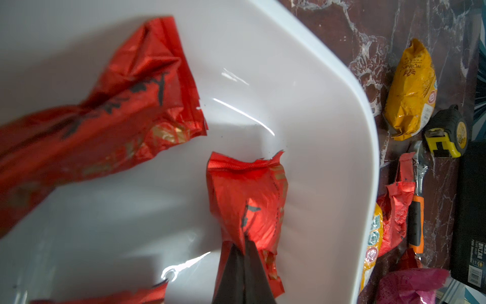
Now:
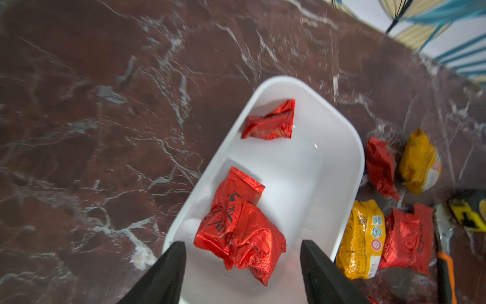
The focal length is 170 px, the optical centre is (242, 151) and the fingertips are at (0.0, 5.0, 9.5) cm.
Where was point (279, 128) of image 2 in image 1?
[160, 123]
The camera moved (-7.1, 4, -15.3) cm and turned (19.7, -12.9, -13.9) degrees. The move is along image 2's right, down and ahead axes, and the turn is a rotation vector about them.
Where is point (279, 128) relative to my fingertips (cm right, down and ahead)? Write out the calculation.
Match in image 1: (160, 123)
Lens distortion: small
Without the rotation = (160, 123) rotated by (-19.7, 12.9, 13.9) degrees = (205, 169)
Shift in x = 205 − 279 = -74 px
Pixels from centre = 205 − 242 = -37 px
Depth = (focal length × move right − pixels from centre × move ahead) / shift = (170 × (-7.1) − (-37) × (-15.3)) / (-74) = (-1207 − 566.1) / (-74) = -1773.1 / (-74) = 24.0 cm
Right of the camera ≈ 5.2 cm
Down from the camera ≈ -3.1 cm
From the fingertips = (right, down, depth) − fingertips = (5.2, -3.1, 24.0) − (0.0, 5.0, 9.5) = (5.2, -8.1, 14.5) cm
Between the fingers? no
